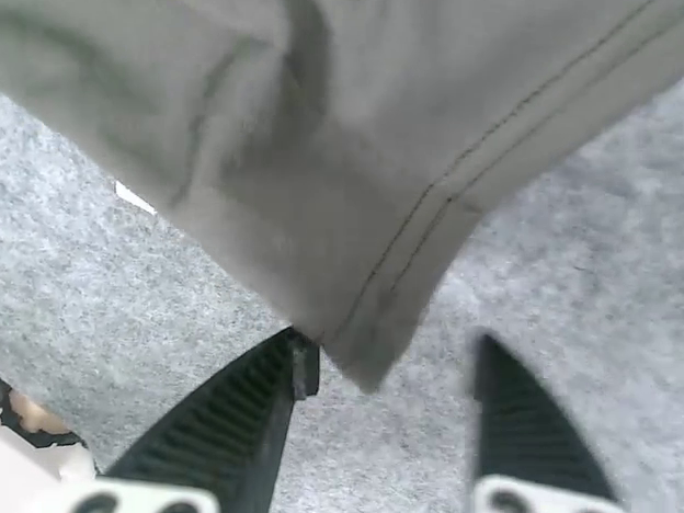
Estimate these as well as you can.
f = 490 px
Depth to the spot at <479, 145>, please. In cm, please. I'd say 13.5 cm.
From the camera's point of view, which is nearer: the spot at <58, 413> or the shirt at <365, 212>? Closer: the shirt at <365, 212>
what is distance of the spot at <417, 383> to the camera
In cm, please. The camera is 19.6 cm from the spot at <417, 383>.
